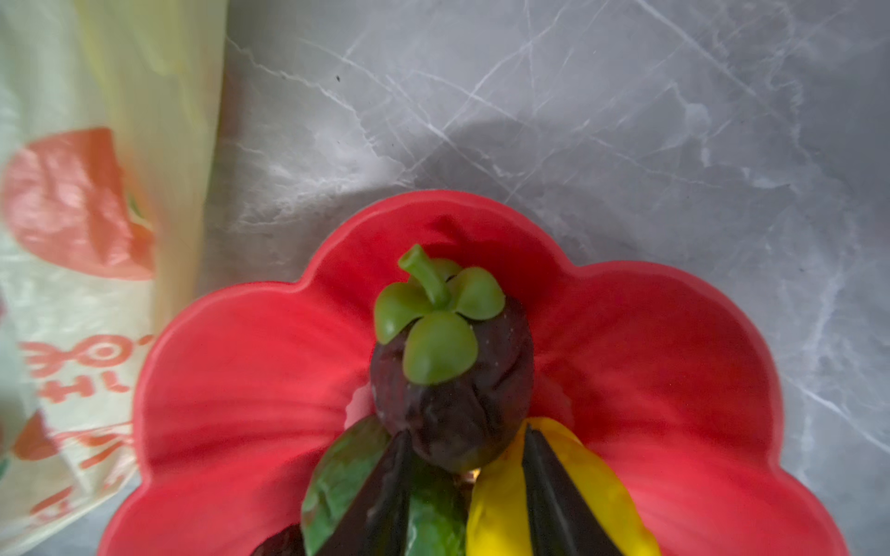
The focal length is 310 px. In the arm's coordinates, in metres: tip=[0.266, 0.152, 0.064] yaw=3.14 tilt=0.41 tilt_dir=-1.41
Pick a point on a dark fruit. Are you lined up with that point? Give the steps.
Dark fruit: at (452, 399)
Spot straight below the gripper: (459, 449)
Offset right in the picture ≈ -0.002 m
Offset up in the picture ≈ 0.019 m
Picture right, in the arm's axes = (cos(yaw), sin(yaw)) = (cos(3.14), sin(3.14)) = (-1.000, 0.002)
Picture up, in the arm's axes = (-sin(yaw), cos(yaw)) = (-0.002, -1.000)
Move = offset right × picture right + offset up × picture up = -0.002 × (-1.000, 0.002) + 0.019 × (-0.002, -1.000) = (0.002, -0.019) m
Target = tip + move = (0.266, 0.152) + (0.002, -0.019) = (0.268, 0.133) m
Length of the move = √(0.002² + (-0.019)²) = 0.019 m
Lined up (within 0.02 m)? 0.019 < 0.02, so yes
